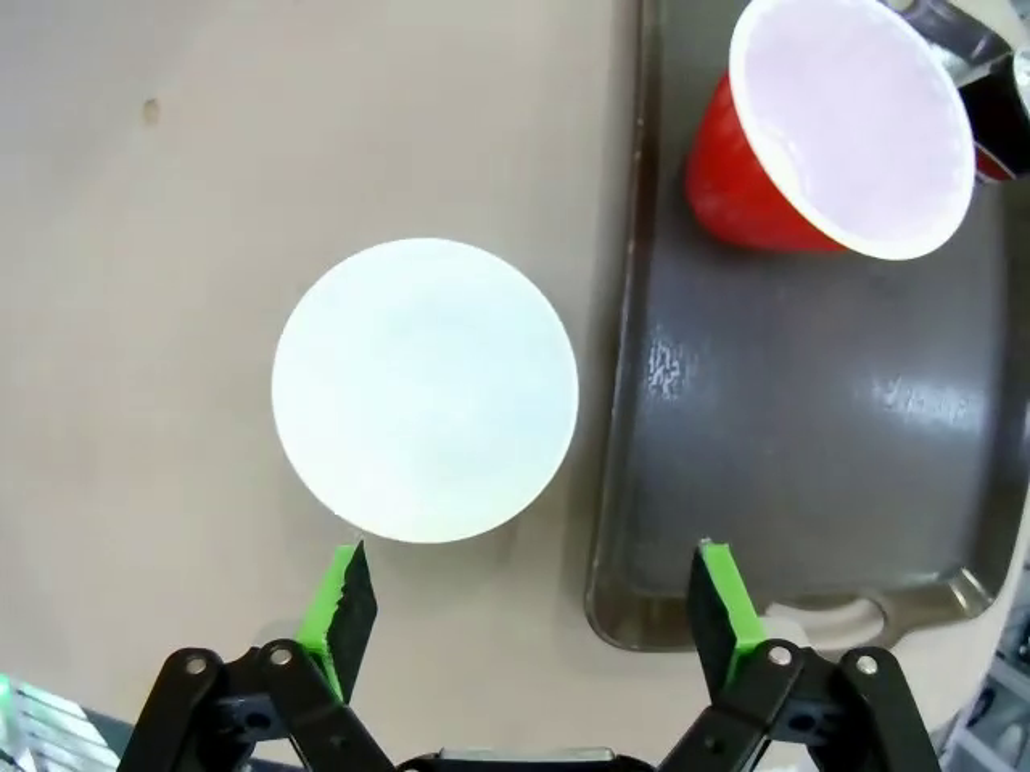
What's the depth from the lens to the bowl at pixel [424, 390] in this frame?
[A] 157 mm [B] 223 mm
[B]
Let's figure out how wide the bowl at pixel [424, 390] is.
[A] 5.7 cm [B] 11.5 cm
[B]
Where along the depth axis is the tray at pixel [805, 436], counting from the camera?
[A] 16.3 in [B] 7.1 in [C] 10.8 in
[C]
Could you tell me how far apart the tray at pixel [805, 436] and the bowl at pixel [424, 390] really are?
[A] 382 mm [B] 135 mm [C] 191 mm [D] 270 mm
[C]
